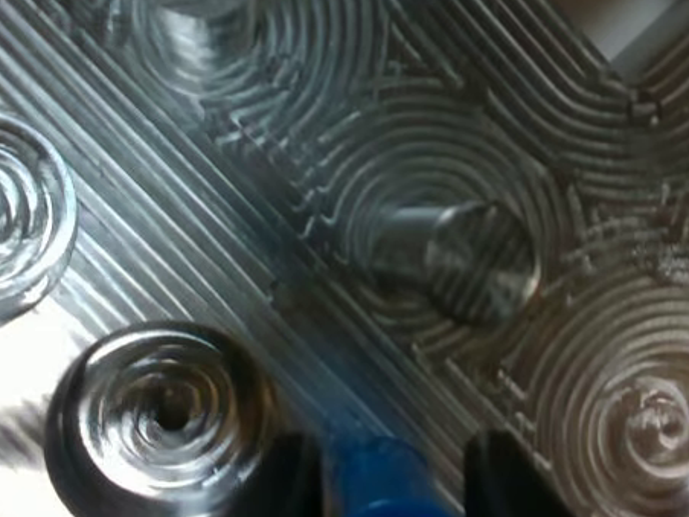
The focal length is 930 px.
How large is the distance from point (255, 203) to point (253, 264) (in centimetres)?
1.1

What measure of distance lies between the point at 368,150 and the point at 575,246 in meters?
0.042

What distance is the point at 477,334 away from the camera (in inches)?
6.66

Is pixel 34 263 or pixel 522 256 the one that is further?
pixel 34 263

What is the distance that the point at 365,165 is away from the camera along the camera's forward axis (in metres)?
0.165

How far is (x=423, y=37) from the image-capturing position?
0.165m

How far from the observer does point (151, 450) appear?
6.64 inches

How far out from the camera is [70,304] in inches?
6.31

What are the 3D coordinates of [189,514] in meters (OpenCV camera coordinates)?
(-0.028, 0.046, 0.167)

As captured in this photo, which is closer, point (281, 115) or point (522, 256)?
point (522, 256)

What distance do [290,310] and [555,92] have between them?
6.2 cm

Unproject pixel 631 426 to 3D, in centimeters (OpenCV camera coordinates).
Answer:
(5.4, 3.1, 17.5)

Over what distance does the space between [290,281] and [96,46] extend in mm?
52

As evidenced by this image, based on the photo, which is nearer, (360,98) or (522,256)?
(522,256)

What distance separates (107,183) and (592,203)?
0.285 feet

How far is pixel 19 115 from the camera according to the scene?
6.21 inches

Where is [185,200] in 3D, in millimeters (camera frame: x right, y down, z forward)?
(-28, -10, 162)

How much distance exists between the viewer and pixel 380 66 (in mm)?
164

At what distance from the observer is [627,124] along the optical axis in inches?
6.71

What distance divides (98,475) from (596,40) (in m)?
0.121

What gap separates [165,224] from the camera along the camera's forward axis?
0.530ft
